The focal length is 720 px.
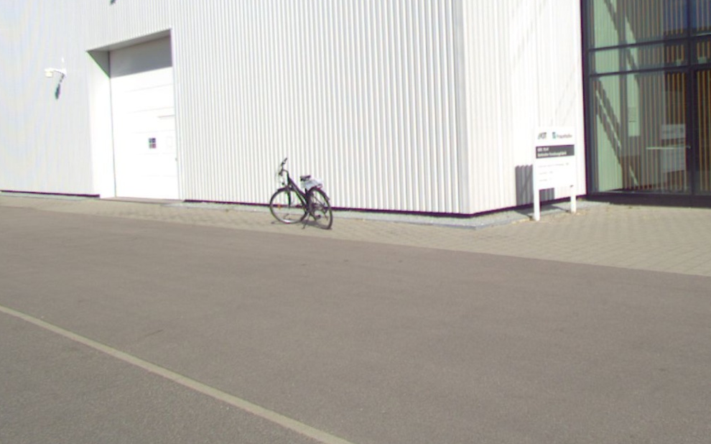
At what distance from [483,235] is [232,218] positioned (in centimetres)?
616

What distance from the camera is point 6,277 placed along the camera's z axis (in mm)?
9578

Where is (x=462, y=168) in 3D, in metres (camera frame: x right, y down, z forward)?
(1.77, -0.85, 11.64)

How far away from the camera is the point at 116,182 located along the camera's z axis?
73.6 ft

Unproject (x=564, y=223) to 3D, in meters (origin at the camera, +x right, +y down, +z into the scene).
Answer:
(3.34, 0.02, 11.24)

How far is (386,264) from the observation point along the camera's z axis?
333 inches

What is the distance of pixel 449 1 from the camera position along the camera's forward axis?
37.7ft

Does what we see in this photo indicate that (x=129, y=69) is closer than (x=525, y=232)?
No

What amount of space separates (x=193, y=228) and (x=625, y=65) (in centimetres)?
973

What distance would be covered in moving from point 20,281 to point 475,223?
6423 mm

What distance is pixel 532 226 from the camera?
36.3 feet

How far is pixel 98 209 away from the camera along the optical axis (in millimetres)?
19205

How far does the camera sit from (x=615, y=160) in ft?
49.4

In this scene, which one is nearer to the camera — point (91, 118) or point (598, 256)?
point (598, 256)

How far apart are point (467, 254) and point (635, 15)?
379 inches

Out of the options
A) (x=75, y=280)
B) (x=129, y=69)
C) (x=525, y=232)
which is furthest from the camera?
(x=129, y=69)

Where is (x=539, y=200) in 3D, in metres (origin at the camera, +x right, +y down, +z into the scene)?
(3.42, -0.38, 13.06)

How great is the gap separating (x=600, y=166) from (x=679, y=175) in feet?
6.04

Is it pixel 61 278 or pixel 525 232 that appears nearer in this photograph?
pixel 61 278

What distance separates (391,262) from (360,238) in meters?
2.19

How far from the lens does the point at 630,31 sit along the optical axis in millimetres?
15425

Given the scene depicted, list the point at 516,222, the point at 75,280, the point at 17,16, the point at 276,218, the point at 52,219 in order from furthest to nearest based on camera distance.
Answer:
the point at 17,16, the point at 52,219, the point at 276,218, the point at 516,222, the point at 75,280

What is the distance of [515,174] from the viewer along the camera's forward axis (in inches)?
491
